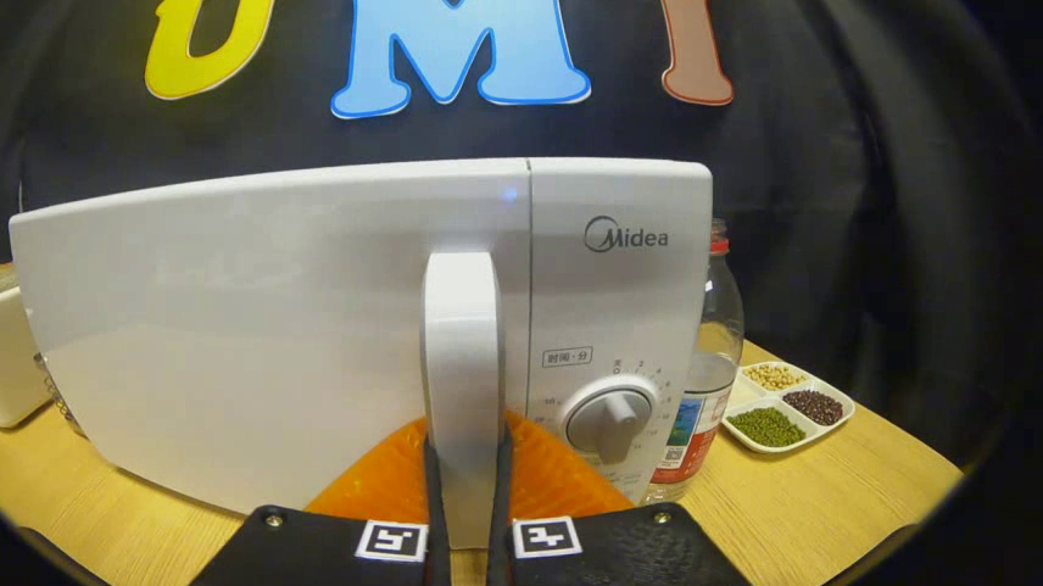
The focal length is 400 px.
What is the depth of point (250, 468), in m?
0.149
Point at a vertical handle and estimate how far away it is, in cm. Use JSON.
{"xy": [461, 327], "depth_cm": 10.6}
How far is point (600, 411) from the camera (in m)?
0.137
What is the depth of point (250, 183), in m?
0.123
